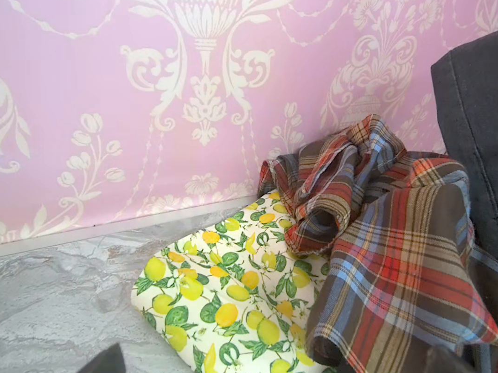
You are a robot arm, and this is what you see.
the lemon-print cloth at (243, 296) is the destination; in depth from the camera, the plaid shirt at (402, 267) goes farther
Relative to the plaid shirt at (402, 267), the gripper is on the left.
Horizontally, the gripper falls on this side of the lemon-print cloth at (243, 296) in the photo: right
